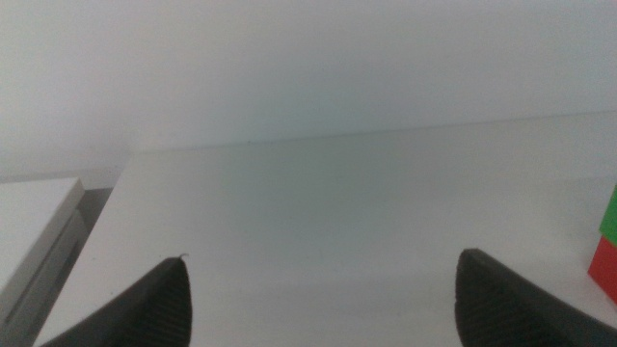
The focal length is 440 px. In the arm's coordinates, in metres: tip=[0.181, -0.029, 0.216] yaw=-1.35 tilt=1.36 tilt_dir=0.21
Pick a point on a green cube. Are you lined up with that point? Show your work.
Green cube: pixel (609, 222)
Going straight down, the gripper lands: below the image
Gap right in the image ≈ 0.228 m
Gap up in the image ≈ 0.175 m
Image right, in the arm's axes = (cos(yaw), sin(yaw)) = (cos(-1.35), sin(-1.35)) = (0.219, -0.976)
Image up, in the arm's axes = (-sin(yaw), cos(yaw)) = (0.976, 0.219)
Move = gap right × image right + gap up × image up = 0.228 × (0.219, -0.976) + 0.175 × (0.976, 0.219) = (0.221, -0.184) m
Target = tip + move = (0.181, -0.029) + (0.221, -0.184) = (0.402, -0.213) m
Distance to move = √(0.221² + (-0.184)²) = 0.288 m
Lined up (within 0.02 m)? 0.288 ≥ 0.02, so no
